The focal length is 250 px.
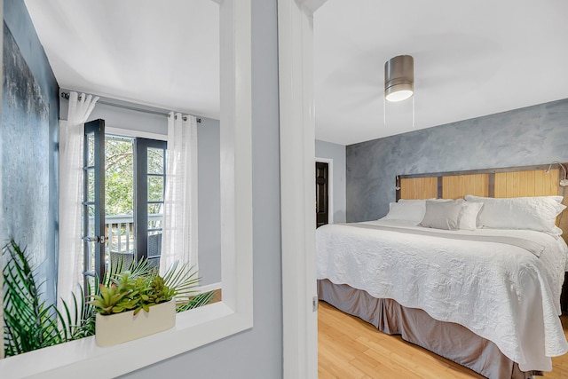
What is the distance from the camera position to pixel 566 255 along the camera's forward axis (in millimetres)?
2471

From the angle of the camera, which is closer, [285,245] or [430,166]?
[285,245]

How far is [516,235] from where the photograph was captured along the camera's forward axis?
7.34 feet

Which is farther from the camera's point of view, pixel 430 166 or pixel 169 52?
pixel 430 166

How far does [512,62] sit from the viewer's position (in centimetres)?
204

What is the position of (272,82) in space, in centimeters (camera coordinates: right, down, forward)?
(-4, -39, 89)

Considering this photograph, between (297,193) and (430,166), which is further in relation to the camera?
(430,166)

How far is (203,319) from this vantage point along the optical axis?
74cm

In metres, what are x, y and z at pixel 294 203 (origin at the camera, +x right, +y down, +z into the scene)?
(0.04, 0.05, 0.86)

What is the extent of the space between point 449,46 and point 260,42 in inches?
67.1

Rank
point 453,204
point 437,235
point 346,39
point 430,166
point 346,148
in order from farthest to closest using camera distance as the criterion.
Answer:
point 346,148 > point 430,166 > point 453,204 > point 437,235 > point 346,39

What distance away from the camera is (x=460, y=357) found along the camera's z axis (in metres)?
1.87

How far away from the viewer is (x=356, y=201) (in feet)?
16.5

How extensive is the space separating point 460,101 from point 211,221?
3372mm

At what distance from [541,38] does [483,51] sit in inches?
12.5

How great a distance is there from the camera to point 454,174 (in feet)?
12.0

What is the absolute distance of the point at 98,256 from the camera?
2129 millimetres

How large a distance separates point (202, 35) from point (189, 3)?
0.89 ft

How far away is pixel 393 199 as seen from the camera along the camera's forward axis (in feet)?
14.5

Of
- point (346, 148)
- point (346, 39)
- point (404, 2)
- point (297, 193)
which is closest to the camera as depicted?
point (297, 193)

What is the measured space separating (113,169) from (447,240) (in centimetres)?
451

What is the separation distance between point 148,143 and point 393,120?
3.28m

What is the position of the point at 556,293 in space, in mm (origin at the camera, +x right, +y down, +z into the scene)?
(2287, 870, 2090)
